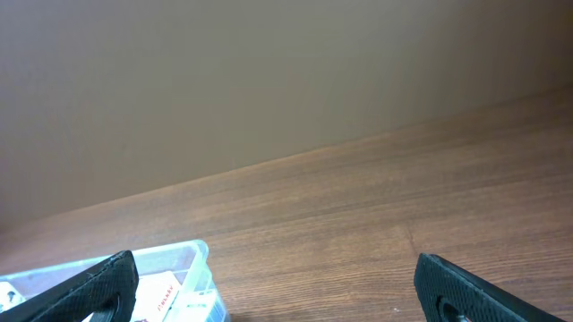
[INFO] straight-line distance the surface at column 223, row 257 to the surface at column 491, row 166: 39.7 cm
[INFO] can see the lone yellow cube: No
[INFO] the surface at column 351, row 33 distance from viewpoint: 51.8 cm
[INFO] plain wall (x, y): column 269, row 72
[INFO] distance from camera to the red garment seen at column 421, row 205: No red garment in view
